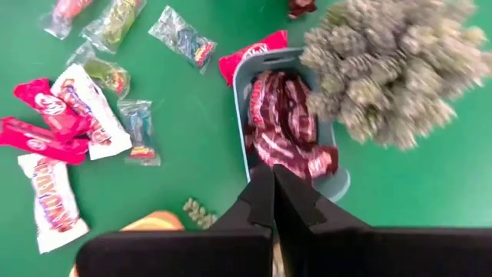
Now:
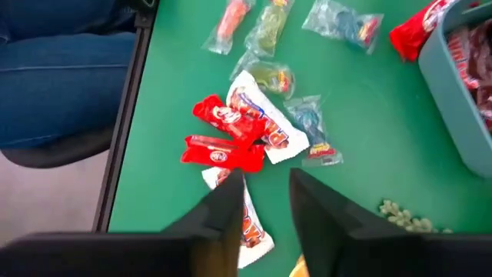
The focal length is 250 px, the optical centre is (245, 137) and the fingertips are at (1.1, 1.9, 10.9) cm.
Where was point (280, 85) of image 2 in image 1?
[114, 84]
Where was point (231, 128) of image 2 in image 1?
[51, 119]
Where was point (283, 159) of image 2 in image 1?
[103, 156]
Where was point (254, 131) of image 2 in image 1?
[75, 127]
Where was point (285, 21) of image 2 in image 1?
[133, 22]
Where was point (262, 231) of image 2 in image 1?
[75, 219]
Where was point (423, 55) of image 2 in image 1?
[234, 87]
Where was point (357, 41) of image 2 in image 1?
[193, 59]
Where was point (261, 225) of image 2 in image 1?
[77, 213]
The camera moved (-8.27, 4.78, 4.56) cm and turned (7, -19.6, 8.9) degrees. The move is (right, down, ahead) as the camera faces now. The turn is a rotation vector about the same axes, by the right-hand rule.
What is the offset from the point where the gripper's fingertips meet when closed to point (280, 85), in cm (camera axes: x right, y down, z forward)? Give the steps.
Match in image 1: (114, 84)
Lens distortion: small
Without the rotation = (114, 84) rotated by (-7, 19.6, -8.9) degrees = (207, 131)
Shift in x = 207 − 280 = -73 px
Pixels from centre = 207 − 245 = -38 px
Depth = (focal length × move right − pixels from centre × move ahead) / shift = (250 × (-8.27) − (-38) × 4.56) / (-73) = (-2067.5 − (-173.28)) / (-73) = -1894.22 / (-73) = 25.9 cm
Right of the camera = (x − centre x) × depth / focal length = (280 − 245) × 25.9 / 250 = 3.6 cm
Down from the camera = (y − centre y) × depth / focal length = (85 − 137) × 25.9 / 250 = -5.4 cm
From the fingertips = (right, down, depth) − fingertips = (3.6, -5.4, 25.9) − (1.1, 1.9, 10.9) = (2.5, -7.3, 15.0) cm
Between the fingers? no
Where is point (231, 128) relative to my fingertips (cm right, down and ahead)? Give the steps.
Match in image 1: (51, 119)
Lens distortion: small
Without the rotation = (51, 119) rotated by (-7, 19.6, -8.9) degrees = (164, 170)
Shift in x = 164 − 231 = -67 px
Pixels from centre = 164 − 245 = -81 px
Depth = (focal length × move right − pixels from centre × move ahead) / shift = (250 × (-8.27) − (-81) × 4.56) / (-67) = (-2067.5 − (-369.36)) / (-67) = -1698.14 / (-67) = 25.3 cm
Right of the camera = (x − centre x) × depth / focal length = (231 − 245) × 25.3 / 250 = -1.4 cm
Down from the camera = (y − centre y) × depth / focal length = (128 − 137) × 25.3 / 250 = -0.9 cm
From the fingertips = (right, down, depth) − fingertips = (-1.4, -0.9, 25.3) − (1.1, 1.9, 10.9) = (-2.5, -2.8, 14.4) cm
Between the fingers? no
